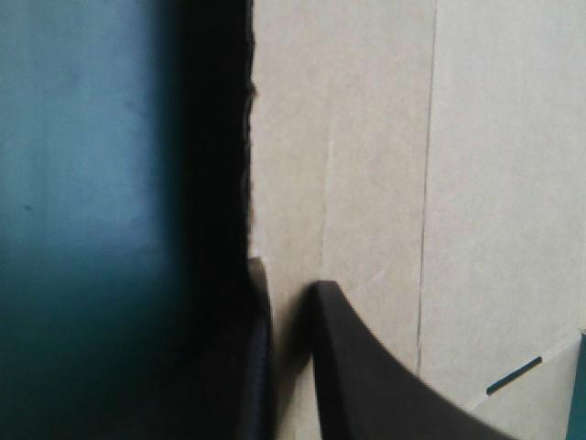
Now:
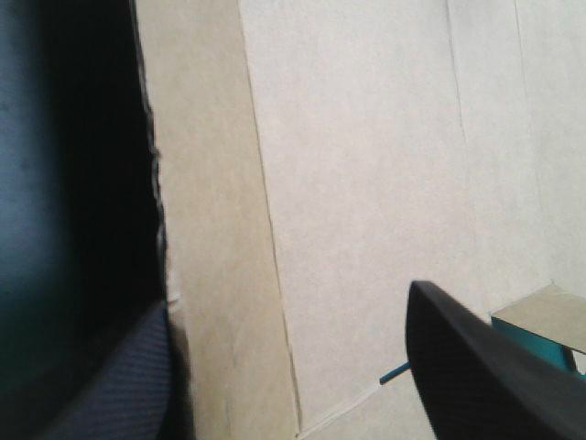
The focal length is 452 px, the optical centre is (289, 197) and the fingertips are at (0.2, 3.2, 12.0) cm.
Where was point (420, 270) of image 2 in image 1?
[537, 275]
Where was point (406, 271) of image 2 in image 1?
[526, 274]
